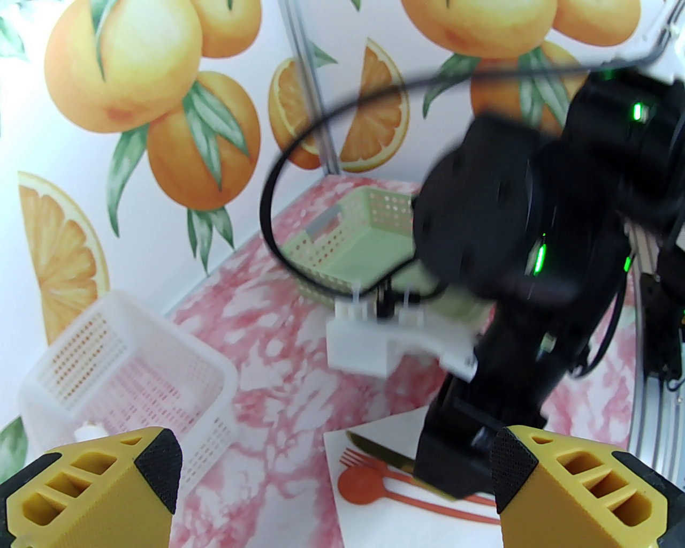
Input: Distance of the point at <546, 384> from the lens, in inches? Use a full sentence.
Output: From the viewpoint of this photo, the point at <546, 384> is 6.2 inches away.
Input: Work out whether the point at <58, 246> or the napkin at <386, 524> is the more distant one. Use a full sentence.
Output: Of the point at <58, 246> and the napkin at <386, 524>, the camera is farther from the point at <58, 246>.
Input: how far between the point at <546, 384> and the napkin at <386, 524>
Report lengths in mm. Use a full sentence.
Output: The actual distance between the point at <546, 384> and the napkin at <386, 524> is close to 221 millimeters.
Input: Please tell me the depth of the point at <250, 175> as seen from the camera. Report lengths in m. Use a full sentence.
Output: The estimated depth of the point at <250, 175> from the camera is 0.719 meters.
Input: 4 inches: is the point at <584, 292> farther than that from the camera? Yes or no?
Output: Yes
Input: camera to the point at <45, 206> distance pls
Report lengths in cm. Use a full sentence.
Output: The point at <45, 206> has a depth from the camera of 38.8 centimeters.
